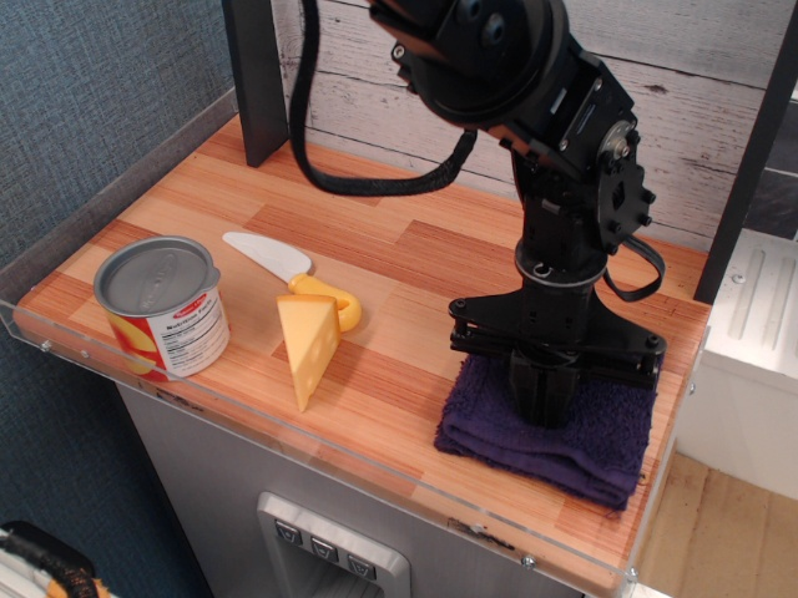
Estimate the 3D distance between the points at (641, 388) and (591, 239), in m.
0.094
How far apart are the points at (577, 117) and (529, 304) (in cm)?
11.4
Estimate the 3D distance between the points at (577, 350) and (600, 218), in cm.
8.2
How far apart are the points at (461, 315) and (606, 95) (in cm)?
14.5
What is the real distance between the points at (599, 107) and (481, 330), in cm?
15.8
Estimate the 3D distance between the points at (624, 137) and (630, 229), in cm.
5.4
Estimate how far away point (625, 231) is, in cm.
31.6
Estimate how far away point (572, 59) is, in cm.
24.0
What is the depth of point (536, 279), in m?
0.323
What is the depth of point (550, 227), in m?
0.313
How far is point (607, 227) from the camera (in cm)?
30.0
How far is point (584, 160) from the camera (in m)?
0.264
